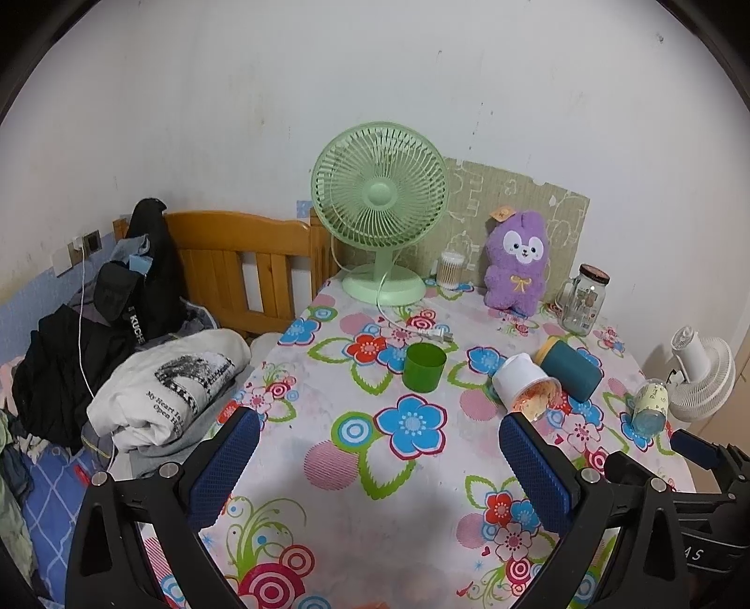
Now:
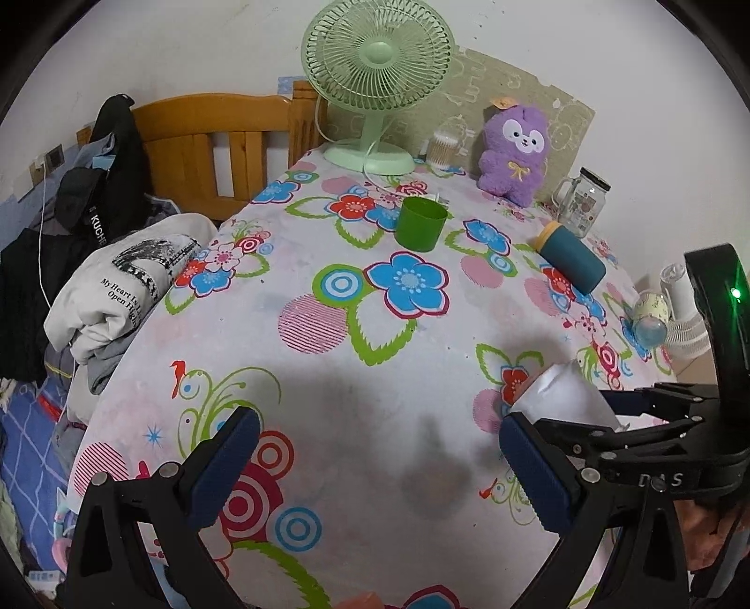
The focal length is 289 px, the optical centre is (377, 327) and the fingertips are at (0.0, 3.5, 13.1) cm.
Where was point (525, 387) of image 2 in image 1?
[507, 507]
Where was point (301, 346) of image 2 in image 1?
[321, 484]
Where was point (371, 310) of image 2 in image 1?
[378, 453]
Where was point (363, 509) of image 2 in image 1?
[362, 601]
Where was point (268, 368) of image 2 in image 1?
[296, 500]
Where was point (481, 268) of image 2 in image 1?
[478, 402]
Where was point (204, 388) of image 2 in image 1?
[246, 510]
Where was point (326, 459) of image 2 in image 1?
[337, 567]
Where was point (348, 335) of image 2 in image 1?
[359, 475]
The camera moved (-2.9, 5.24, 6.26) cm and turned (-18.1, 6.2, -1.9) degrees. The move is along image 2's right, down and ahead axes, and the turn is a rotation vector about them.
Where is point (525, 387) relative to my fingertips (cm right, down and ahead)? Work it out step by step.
Match in image 1: (507, 507)
Lens distortion: too large to triangulate
Depth ≈ 22.0 cm
Right of the camera ≈ 12.6 cm
Down from the camera ≈ 5.1 cm
Offset = (right, down, depth) - fingertips = (12.6, 5.1, 22.0) - (0.0, 3.5, 13.1) = (12.6, 1.6, 8.9) cm
Is that point where the fingertips would close? no
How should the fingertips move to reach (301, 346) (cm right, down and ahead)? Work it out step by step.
Match in image 1: (321, 484)
Lens distortion: too large to triangulate
Depth ≈ 20.9 cm
Right of the camera ≈ -5.7 cm
Down from the camera ≈ 1.4 cm
Offset = (right, down, depth) - fingertips = (-5.7, 1.4, 20.9) - (0.0, 3.5, 13.1) = (-5.7, -2.1, 7.8) cm
Is that point where the fingertips would close? no
